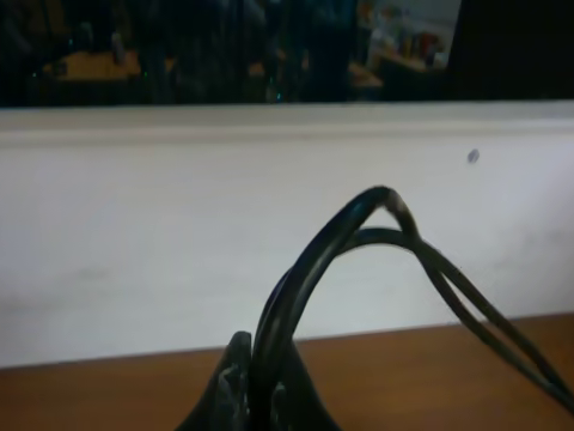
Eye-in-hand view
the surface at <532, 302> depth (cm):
73.9
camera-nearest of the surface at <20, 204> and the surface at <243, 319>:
surface at <20, 204>
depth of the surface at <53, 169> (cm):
44.5
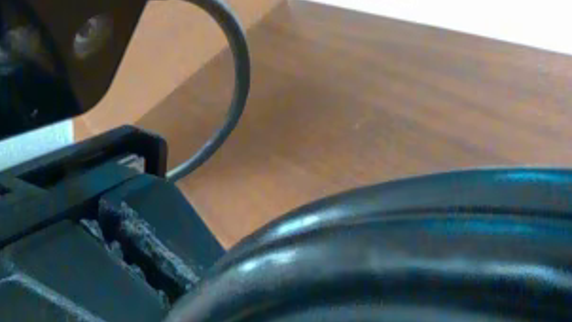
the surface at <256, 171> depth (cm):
78.6
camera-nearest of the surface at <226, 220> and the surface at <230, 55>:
surface at <226, 220>
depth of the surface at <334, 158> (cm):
74.3
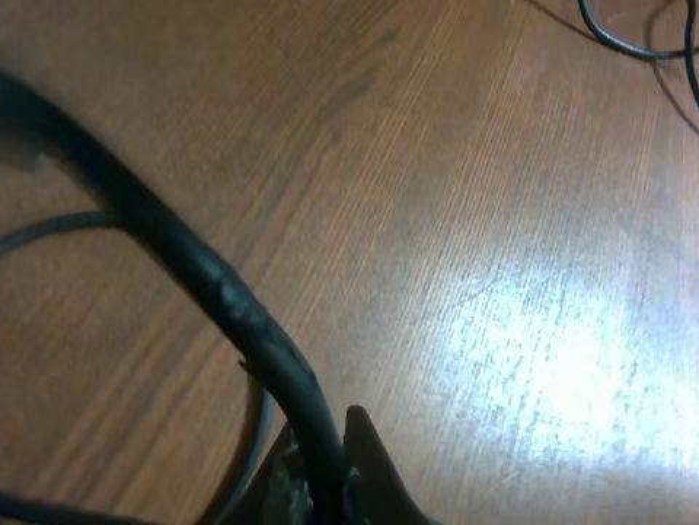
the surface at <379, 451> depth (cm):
7.3
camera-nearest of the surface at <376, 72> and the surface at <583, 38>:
surface at <376, 72>
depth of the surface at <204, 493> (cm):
17.1
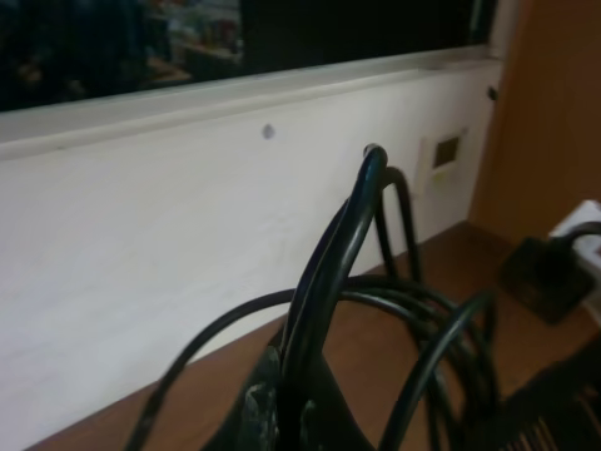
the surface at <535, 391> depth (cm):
15.7
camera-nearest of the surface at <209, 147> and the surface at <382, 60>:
surface at <209, 147>
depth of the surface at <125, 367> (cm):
54.6
